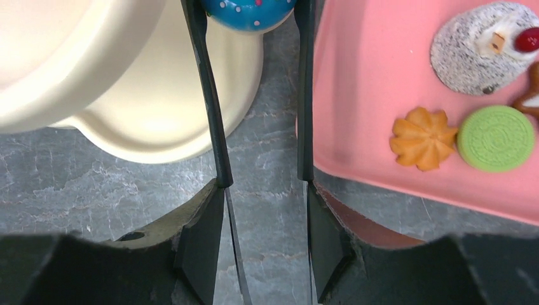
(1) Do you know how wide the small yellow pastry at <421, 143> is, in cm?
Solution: around 3.9 cm
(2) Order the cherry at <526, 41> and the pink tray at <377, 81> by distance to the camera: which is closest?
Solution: the cherry
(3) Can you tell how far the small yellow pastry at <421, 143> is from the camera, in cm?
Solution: around 18.0 cm
